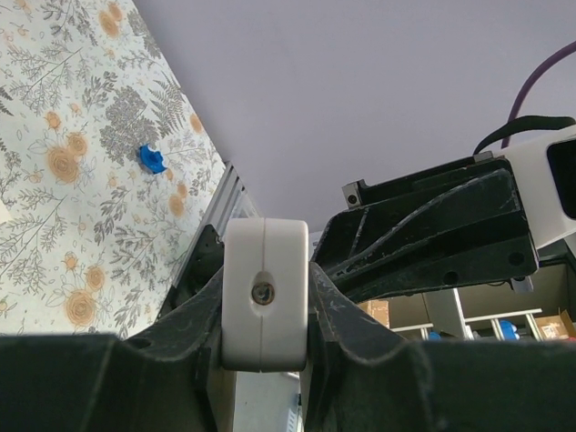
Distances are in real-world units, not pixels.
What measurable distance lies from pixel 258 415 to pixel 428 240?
2.219ft

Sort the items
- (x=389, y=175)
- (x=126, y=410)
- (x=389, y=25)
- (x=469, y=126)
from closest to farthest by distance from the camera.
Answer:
(x=126, y=410)
(x=389, y=25)
(x=469, y=126)
(x=389, y=175)

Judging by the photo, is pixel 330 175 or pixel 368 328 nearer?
pixel 368 328

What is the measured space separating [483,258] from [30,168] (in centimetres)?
44.8

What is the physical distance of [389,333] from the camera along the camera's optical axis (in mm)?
83

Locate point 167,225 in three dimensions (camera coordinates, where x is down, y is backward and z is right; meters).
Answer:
(0.015, -0.629, -0.195)

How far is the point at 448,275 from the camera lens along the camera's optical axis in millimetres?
204

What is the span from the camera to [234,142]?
2.849 ft

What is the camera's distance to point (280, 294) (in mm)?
89

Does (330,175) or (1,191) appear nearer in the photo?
(1,191)

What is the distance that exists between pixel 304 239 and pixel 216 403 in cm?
4.2

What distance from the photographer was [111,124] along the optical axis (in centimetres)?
56.1

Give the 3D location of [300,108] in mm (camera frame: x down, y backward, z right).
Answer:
(-220, -806, 26)

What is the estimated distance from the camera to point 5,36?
43.1cm

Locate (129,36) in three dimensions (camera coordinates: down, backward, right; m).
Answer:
(-0.304, -0.655, -0.269)

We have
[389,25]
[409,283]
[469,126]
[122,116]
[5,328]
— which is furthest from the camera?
[469,126]

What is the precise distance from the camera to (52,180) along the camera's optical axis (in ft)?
1.46

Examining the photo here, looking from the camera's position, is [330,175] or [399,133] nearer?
[399,133]

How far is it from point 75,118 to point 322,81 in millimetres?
457

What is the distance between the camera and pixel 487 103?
763 millimetres

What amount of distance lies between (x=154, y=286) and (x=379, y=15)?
591 mm

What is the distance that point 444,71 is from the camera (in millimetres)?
736
